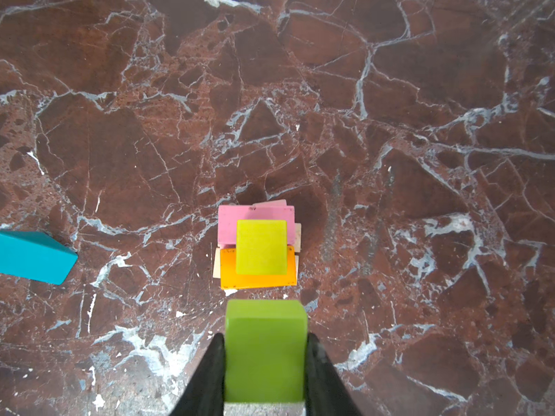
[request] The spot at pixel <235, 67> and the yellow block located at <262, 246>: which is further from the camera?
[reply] My answer is the spot at pixel <235, 67>.
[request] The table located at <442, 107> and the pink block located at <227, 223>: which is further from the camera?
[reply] My answer is the table.
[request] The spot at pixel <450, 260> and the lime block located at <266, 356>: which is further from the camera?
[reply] My answer is the spot at pixel <450, 260>.
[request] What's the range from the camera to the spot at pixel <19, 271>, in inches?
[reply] It's roughly 7.1 in from the lens.
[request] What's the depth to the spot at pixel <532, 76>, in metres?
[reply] Depth: 0.283 m.
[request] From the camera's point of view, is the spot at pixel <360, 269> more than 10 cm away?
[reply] yes
